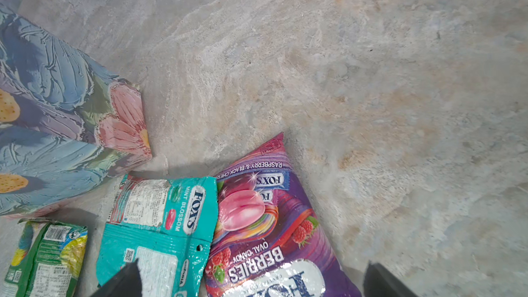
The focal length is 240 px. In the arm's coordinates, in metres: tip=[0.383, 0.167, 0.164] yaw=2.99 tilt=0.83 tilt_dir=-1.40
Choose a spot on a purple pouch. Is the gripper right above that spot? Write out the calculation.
Purple pouch: at (263, 222)
Spot straight below the gripper: (298, 247)
Offset right in the picture ~ -0.030 m
Offset up in the picture ~ 0.019 m
Picture right, in the arm's axes = (cos(yaw), sin(yaw)) = (cos(2.99), sin(2.99)) = (-0.989, 0.151)
Picture up, in the arm's axes = (-sin(yaw), cos(yaw)) = (-0.151, -0.989)
Move = offset right * picture right + offset up * picture up = -0.030 * (-0.989, 0.151) + 0.019 * (-0.151, -0.989) = (0.027, -0.023) m
New position = tip + move = (0.383, 0.167) + (0.027, -0.023) = (0.410, 0.144) m
Length of the move = sqrt(0.027**2 + (-0.023)**2) = 0.035 m
Lined up (within 0.02 m)? 0.035 >= 0.02, so no
